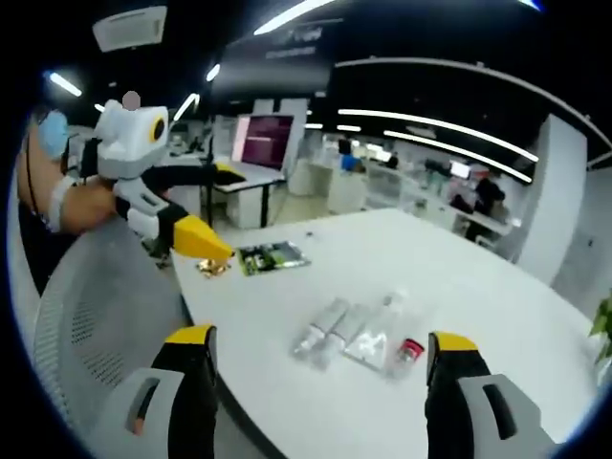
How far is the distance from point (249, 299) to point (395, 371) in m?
0.261

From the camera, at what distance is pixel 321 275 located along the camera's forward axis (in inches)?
16.80

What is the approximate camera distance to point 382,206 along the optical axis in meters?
2.021

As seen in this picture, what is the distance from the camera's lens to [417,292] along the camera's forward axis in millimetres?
418

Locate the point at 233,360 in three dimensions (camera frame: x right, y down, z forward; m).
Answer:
(-0.110, 0.158, 0.210)

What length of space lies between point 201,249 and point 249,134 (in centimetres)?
78.2

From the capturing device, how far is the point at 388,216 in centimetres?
97.2

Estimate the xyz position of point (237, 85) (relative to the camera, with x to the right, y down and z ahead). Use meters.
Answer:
(-0.325, -0.612, 0.589)

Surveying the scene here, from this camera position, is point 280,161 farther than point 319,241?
Yes

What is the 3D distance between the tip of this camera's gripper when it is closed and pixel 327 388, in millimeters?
148

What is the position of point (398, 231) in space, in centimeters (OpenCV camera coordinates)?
(32.5, -2.8, 78.8)

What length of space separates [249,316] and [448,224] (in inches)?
93.68

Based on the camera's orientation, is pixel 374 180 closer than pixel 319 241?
No

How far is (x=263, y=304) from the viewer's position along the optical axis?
0.319 metres

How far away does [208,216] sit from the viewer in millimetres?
1525

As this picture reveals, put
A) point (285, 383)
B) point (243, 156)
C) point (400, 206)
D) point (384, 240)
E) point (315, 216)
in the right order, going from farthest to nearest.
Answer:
point (315, 216), point (400, 206), point (243, 156), point (384, 240), point (285, 383)

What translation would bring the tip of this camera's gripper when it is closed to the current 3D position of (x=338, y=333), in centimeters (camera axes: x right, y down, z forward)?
(1.5, 7.4, 12.7)

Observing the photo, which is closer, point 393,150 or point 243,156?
point 243,156

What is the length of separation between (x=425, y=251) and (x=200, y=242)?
70.6cm

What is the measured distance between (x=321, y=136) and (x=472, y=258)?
4.783 meters

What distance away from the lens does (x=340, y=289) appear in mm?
394

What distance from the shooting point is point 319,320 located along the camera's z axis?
0.277 meters

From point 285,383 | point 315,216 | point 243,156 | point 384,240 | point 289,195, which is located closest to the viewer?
point 285,383

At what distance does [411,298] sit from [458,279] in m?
0.240

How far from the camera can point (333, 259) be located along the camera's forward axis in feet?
1.630

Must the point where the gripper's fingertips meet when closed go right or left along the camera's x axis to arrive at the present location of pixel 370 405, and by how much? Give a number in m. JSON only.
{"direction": "right", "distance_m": 0.052}

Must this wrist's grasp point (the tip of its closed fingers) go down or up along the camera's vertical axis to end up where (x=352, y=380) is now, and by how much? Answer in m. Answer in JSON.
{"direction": "down", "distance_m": 0.129}
